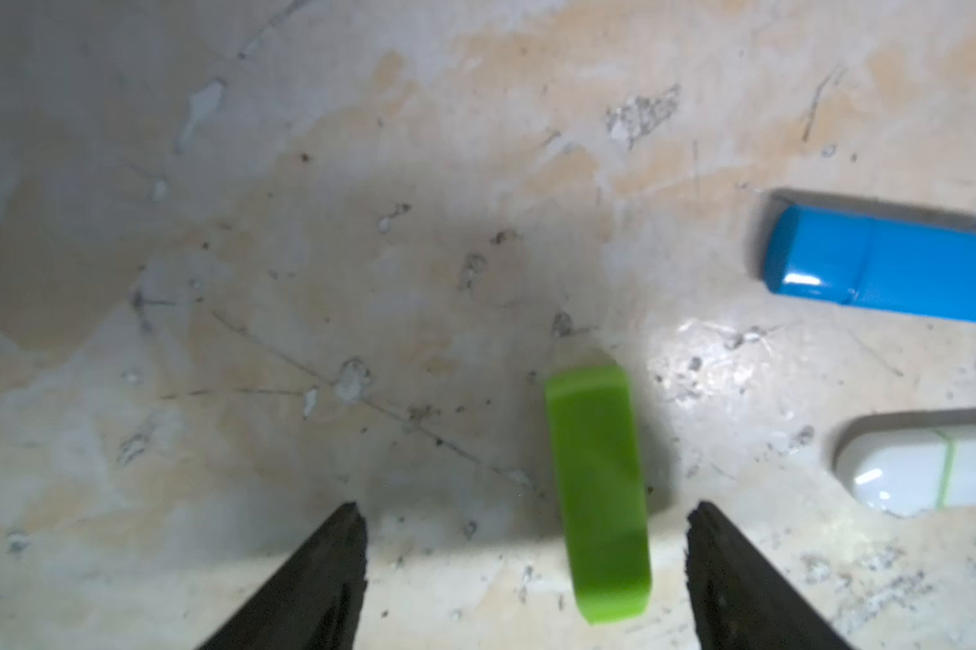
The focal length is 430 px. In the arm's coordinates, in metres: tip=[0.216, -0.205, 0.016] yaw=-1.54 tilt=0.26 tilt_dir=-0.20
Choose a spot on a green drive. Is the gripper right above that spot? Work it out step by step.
Green drive: pixel (600, 491)
Where the gripper would land: (542, 503)
Error right in the image ≈ 0.010 m
Error up in the image ≈ 0.012 m
Image right, in the arm's axes = (cos(yaw), sin(yaw)) = (cos(-1.54), sin(-1.54)) = (0.031, -1.000)
Image up, in the arm's axes = (-sin(yaw), cos(yaw)) = (1.000, 0.031)
Move = error right * image right + error up * image up = 0.010 * (0.031, -1.000) + 0.012 * (1.000, 0.031) = (0.012, -0.010) m
Goal = tip + move = (0.216, -0.205) + (0.012, -0.010) = (0.228, -0.215) m
Distance to move = sqrt(0.012^2 + (-0.010)^2) = 0.016 m
Lined up (within 0.02 m)? 0.016 < 0.02, so yes
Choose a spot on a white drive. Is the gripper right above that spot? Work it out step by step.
White drive: pixel (966, 469)
Where the gripper would land: (542, 503)
Error right in the image ≈ 0.094 m
Error up in the image ≈ 0.009 m
Image right, in the arm's axes = (cos(yaw), sin(yaw)) = (cos(-1.54), sin(-1.54)) = (0.031, -1.000)
Image up, in the arm's axes = (-sin(yaw), cos(yaw)) = (1.000, 0.031)
Move = error right * image right + error up * image up = 0.094 * (0.031, -1.000) + 0.009 * (1.000, 0.031) = (0.012, -0.094) m
Goal = tip + move = (0.216, -0.205) + (0.012, -0.094) = (0.228, -0.299) m
Distance to move = sqrt(0.012^2 + (-0.094)^2) = 0.095 m
Lined up (within 0.02 m)? 0.095 >= 0.02, so no
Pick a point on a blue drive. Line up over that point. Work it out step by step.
Blue drive: pixel (902, 269)
Where the gripper would land: (542, 503)
Error right in the image ≈ 0.069 m
Error up in the image ≈ 0.053 m
Image right, in the arm's axes = (cos(yaw), sin(yaw)) = (cos(-1.54), sin(-1.54)) = (0.031, -1.000)
Image up, in the arm's axes = (-sin(yaw), cos(yaw)) = (1.000, 0.031)
Move = error right * image right + error up * image up = 0.069 * (0.031, -1.000) + 0.053 * (1.000, 0.031) = (0.055, -0.067) m
Goal = tip + move = (0.216, -0.205) + (0.055, -0.067) = (0.271, -0.272) m
Distance to move = sqrt(0.055^2 + (-0.067)^2) = 0.087 m
Lined up before the move (within 0.02 m)? 0.087 >= 0.02, so no
